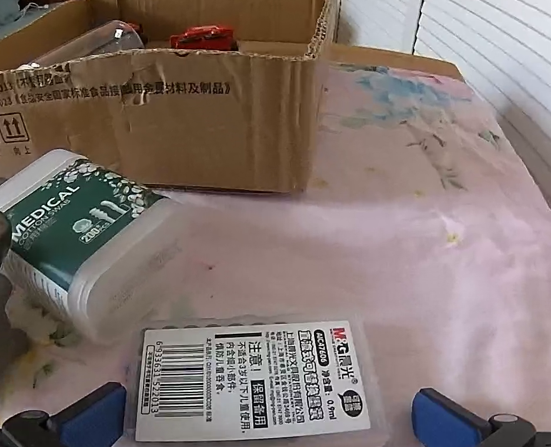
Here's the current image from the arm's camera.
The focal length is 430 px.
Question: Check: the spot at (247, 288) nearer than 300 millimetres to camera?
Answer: yep

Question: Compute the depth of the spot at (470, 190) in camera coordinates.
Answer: 23.8 centimetres

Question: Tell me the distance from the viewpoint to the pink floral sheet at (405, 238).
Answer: 20.8 centimetres

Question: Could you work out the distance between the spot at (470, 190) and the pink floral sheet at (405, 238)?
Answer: 6.4 centimetres

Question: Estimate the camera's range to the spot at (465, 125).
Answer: 30.6 centimetres

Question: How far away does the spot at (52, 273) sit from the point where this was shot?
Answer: 14.0 centimetres

